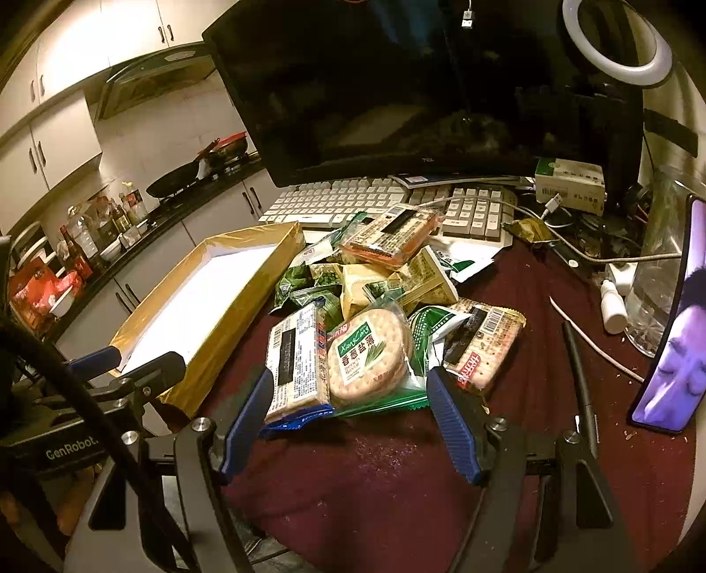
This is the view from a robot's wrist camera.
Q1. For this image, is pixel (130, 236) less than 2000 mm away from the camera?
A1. Yes

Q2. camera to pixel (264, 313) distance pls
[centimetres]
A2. 30.2 cm

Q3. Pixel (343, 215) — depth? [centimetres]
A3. 38.7 cm

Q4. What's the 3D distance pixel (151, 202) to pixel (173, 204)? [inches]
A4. 7.8 in

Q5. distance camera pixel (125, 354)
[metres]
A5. 0.296 m

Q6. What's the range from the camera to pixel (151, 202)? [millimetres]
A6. 1085 mm

